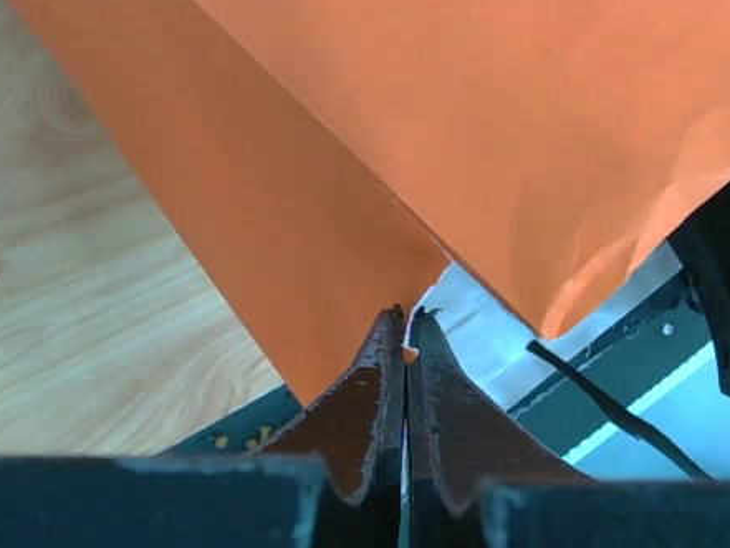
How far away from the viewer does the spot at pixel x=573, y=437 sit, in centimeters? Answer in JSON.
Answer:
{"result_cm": 49.0}
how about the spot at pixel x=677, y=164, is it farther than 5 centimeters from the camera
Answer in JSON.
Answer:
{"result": true}
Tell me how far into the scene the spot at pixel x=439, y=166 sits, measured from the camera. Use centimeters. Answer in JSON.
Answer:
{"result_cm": 12.5}
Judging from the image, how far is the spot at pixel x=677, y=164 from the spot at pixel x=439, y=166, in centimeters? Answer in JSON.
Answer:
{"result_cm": 4.1}
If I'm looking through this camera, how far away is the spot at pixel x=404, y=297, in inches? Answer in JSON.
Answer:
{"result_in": 5.5}
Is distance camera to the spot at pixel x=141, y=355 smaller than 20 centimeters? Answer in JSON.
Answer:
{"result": false}
